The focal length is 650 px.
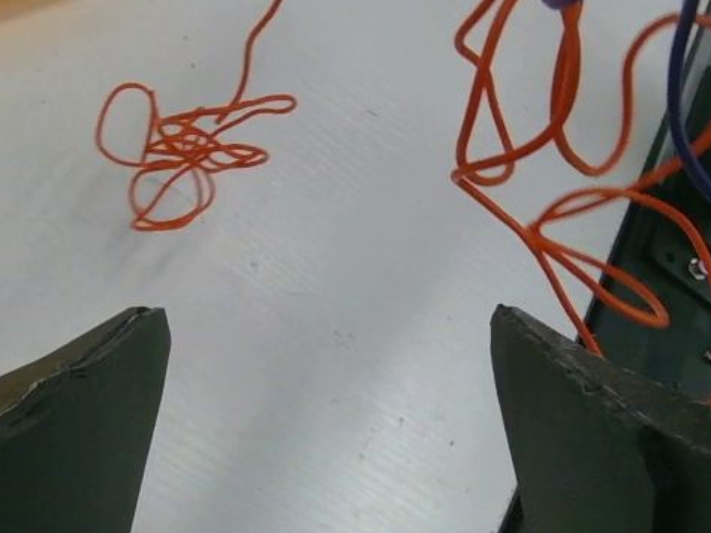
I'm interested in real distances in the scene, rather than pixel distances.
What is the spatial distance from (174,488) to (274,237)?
127 millimetres

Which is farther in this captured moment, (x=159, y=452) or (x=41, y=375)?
(x=159, y=452)

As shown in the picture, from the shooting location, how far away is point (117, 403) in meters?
0.12

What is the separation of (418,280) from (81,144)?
0.18m

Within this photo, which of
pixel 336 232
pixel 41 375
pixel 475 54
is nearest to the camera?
pixel 41 375

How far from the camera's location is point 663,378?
15.71 inches

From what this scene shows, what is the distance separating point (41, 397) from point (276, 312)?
229 millimetres

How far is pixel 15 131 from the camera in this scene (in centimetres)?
29.5

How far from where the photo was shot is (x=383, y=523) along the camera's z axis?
0.31 m

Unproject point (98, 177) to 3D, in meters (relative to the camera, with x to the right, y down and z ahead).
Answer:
(-0.124, -0.043, 0.303)

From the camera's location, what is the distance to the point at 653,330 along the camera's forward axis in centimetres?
40.6

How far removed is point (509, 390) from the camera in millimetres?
135

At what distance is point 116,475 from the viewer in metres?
0.12

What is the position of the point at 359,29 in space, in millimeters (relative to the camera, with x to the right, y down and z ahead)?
(2, -143, 384)

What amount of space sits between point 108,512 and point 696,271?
41.1cm

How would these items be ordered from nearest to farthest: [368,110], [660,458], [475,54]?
1. [660,458]
2. [368,110]
3. [475,54]

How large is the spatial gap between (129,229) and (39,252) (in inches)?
1.60

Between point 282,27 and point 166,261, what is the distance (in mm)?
154

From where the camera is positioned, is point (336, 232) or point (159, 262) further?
point (336, 232)

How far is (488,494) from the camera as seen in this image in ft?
1.10

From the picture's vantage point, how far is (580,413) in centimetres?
9.7

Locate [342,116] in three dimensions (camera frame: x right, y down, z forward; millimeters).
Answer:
(-9, -85, 363)

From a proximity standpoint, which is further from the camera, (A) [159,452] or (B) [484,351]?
(B) [484,351]
